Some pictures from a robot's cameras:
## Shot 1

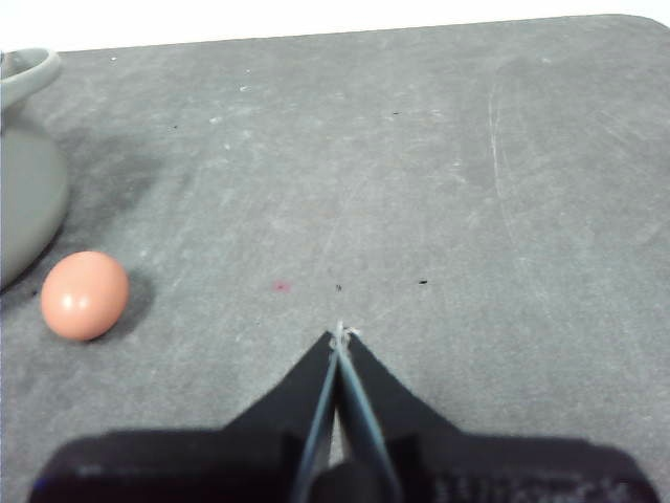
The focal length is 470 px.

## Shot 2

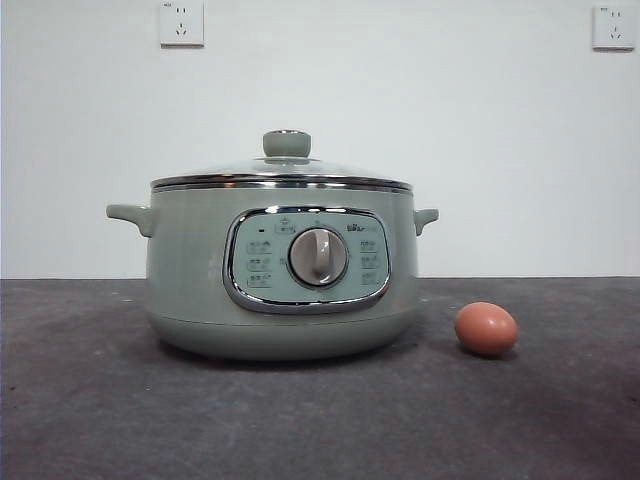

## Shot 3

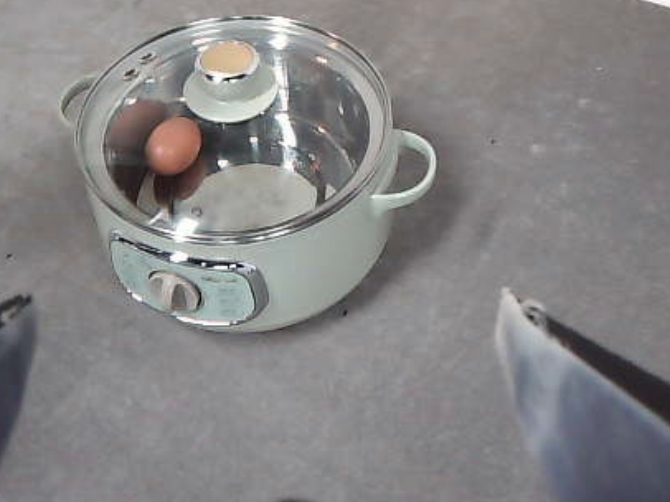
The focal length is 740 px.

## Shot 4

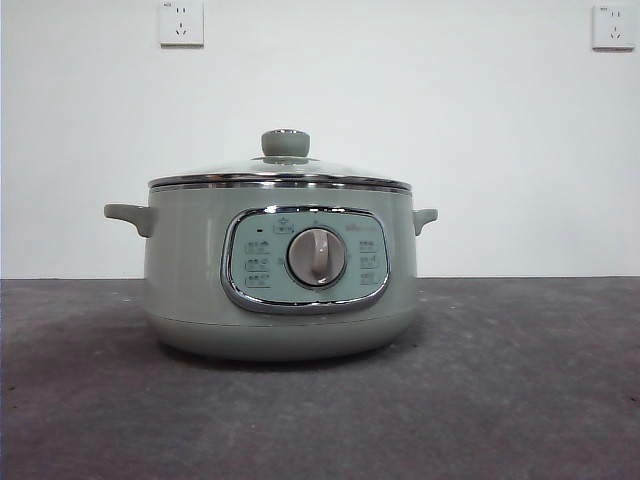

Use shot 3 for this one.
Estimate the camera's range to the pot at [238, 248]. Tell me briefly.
It's about 48.9 centimeters away.

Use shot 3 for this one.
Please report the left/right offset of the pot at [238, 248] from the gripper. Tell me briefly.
Should be 2.8 centimeters to the left.

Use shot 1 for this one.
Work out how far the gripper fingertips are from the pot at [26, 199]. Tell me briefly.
The pot at [26, 199] is 25.6 centimeters away.

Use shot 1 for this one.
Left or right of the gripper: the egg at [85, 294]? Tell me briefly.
Should be left.

